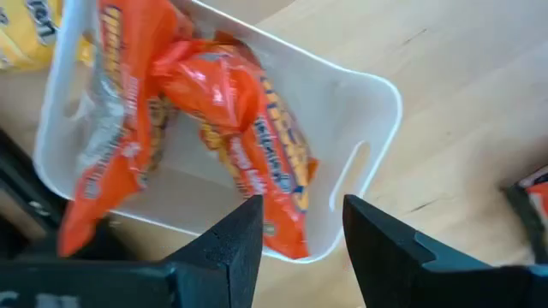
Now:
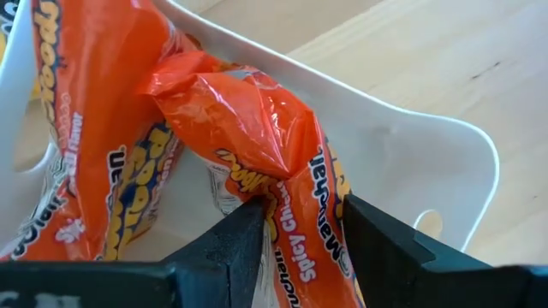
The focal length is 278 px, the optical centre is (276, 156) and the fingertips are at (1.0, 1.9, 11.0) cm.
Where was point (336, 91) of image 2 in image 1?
[298, 56]
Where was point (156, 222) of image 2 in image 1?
[162, 162]
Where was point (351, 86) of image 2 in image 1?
[308, 52]
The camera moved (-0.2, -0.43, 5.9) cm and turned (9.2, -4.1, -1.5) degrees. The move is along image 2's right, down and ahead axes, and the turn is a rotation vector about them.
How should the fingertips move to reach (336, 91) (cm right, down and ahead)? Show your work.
In image 1: (298, 56)
Lens distortion: small
Corrected for the turn = (298, 56) rotated by (-9.2, 4.1, 1.5) degrees = (319, 104)
Shift in x = 319 − 336 = -17 px
Pixels from centre = 319 − 276 = 43 px
Depth = (focal length × move right − pixels from centre × move ahead) / shift = (278 × (-0.2) − 43 × 5.9) / (-17) = (-55.6 − 253.7) / (-17) = -309.3 / (-17) = 18.2 cm
Right of the camera = (x − centre x) × depth / focal length = (336 − 276) × 18.2 / 278 = 3.9 cm
Down from the camera = (y − centre y) × depth / focal length = (91 − 156) × 18.2 / 278 = -4.3 cm
Offset = (right, down, depth) − fingertips = (3.9, -4.3, 18.2) − (1.0, 1.9, 11.0) = (2.9, -6.2, 7.2) cm
Between the fingers? no
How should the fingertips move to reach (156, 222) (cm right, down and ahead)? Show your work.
In image 1: (162, 162)
Lens distortion: small
Corrected for the turn = (162, 162) rotated by (-9.2, 4.1, 1.5) degrees = (182, 204)
Shift in x = 182 − 156 = 26 px
Pixels from centre = 182 − 276 = -94 px
Depth = (focal length × move right − pixels from centre × move ahead) / shift = (278 × (-0.2) − (-94) × 5.9) / 26 = (-55.6 − (-554.6)) / 26 = 499 / 26 = 19.2 cm
Right of the camera = (x − centre x) × depth / focal length = (156 − 276) × 19.2 / 278 = -8.3 cm
Down from the camera = (y − centre y) × depth / focal length = (222 − 156) × 19.2 / 278 = 4.6 cm
Offset = (right, down, depth) − fingertips = (-8.3, 4.6, 19.2) − (1.0, 1.9, 11.0) = (-9.3, 2.7, 8.2) cm
Between the fingers? no
